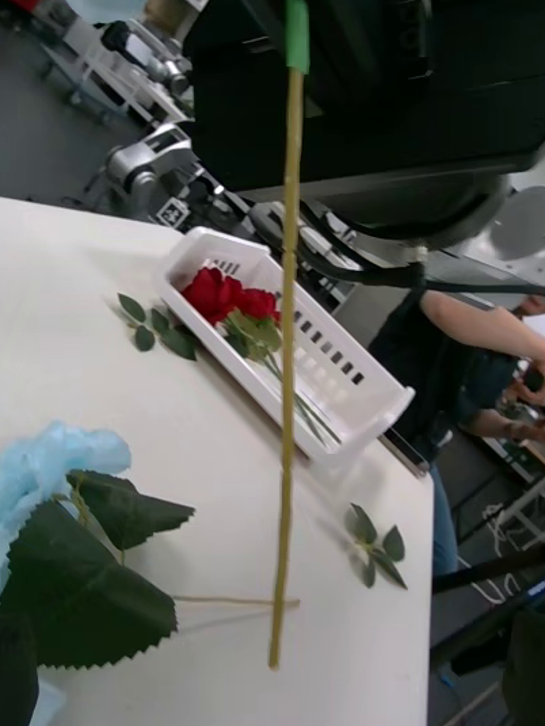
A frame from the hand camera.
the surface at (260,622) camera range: 41.5 centimetres
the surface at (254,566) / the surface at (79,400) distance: 21.2 centimetres
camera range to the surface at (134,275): 76.7 centimetres
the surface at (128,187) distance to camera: 202.3 centimetres
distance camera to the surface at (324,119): 15.7 centimetres
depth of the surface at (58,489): 27.5 centimetres
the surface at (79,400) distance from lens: 47.0 centimetres
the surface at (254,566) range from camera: 46.0 centimetres
